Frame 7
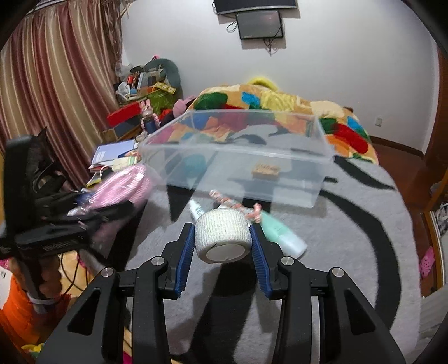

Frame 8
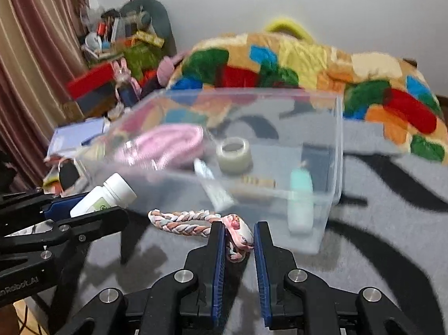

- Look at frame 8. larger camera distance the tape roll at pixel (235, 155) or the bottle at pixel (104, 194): The tape roll.
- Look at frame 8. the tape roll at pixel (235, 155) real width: 0.038 m.
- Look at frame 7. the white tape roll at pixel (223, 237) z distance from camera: 0.096 m.
